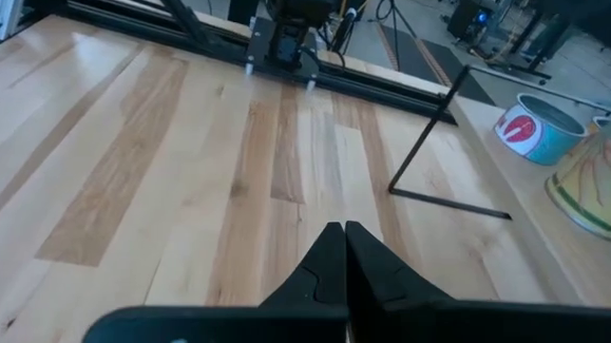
- nearer of point (528, 130) and point (173, 55): Point (528, 130).
- depth of point (424, 48): 3.386 m.
- point (406, 228) depth: 0.414 m.
- closer one (point (225, 88), point (260, 311)): Point (260, 311).
- Distance (point (173, 55), point (260, 311)): 0.603 m.
- point (199, 174) distance from viewpoint: 0.384 m.
- d(point (528, 130), point (225, 88)): 0.406 m.
